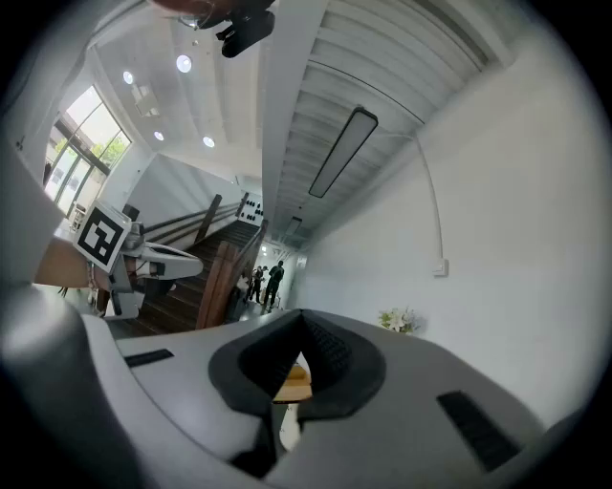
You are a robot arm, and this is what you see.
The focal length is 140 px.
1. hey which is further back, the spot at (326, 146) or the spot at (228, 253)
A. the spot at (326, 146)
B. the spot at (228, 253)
A
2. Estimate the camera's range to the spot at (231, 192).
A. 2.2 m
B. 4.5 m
B
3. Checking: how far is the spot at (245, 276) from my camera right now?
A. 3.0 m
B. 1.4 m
A
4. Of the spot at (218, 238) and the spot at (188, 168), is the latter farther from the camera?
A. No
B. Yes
A
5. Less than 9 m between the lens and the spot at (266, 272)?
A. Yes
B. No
A
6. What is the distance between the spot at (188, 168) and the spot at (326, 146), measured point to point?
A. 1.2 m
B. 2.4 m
B
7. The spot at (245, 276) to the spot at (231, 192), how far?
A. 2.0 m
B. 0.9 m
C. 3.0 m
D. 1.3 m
C
